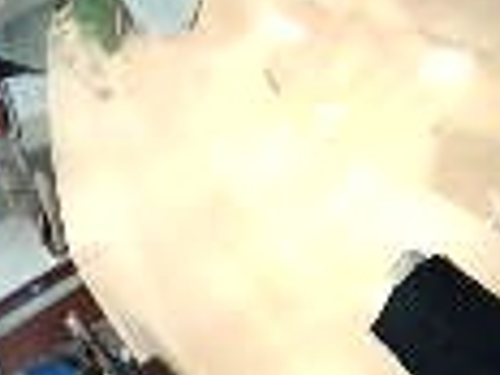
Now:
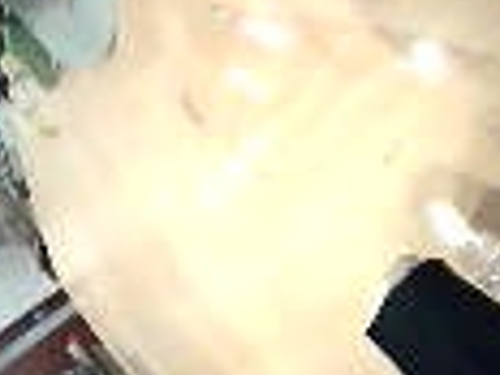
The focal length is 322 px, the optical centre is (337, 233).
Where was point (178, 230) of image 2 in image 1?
[225, 192]
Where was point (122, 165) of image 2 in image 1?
[176, 131]
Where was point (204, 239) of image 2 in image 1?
[250, 200]
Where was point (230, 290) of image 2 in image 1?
[267, 249]
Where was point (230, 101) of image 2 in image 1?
[298, 80]
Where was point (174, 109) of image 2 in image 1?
[242, 83]
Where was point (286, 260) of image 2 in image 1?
[327, 219]
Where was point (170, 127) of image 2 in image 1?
[235, 98]
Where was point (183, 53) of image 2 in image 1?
[259, 36]
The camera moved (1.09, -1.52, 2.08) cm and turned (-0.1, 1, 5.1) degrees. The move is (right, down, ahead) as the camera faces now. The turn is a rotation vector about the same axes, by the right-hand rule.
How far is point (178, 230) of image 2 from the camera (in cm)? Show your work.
Match in image 1: (225, 192)
Lens distortion: too large to triangulate
Depth ~ 14.5 cm
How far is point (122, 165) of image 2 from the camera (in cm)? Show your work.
Match in image 1: (176, 131)
Lens distortion: too large to triangulate
Depth ~ 14.8 cm
